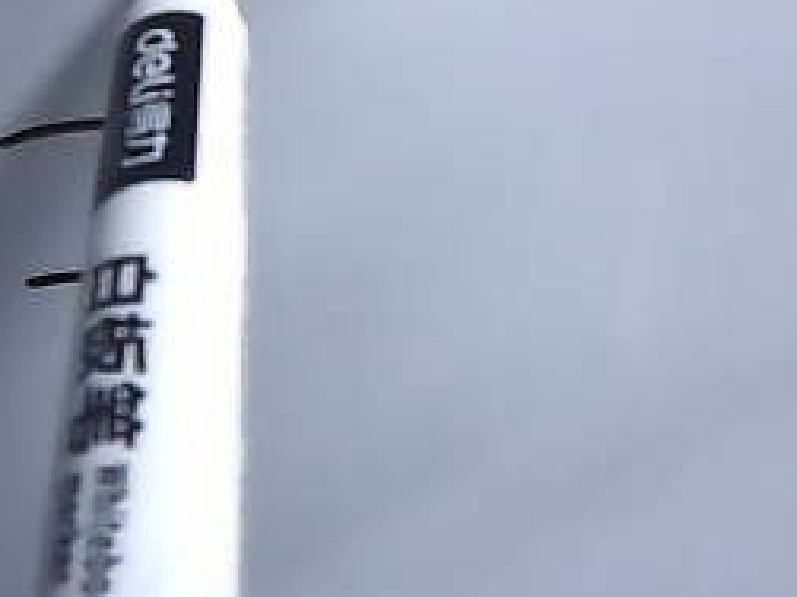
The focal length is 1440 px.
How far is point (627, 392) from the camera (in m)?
0.219
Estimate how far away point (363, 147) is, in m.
0.206
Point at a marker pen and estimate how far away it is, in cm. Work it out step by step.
Location: (141, 395)
Endpoints: (71, 391), (243, 418)
Size in pixels = sqrt((243 - 71)**2 + (418 - 391)**2) = 174 px
True size ~ 1.4 cm
Distance = focal length * true size / size in pixels = 1440 * 1.4 / 174 = 11.6 cm
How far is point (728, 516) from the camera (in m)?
0.228
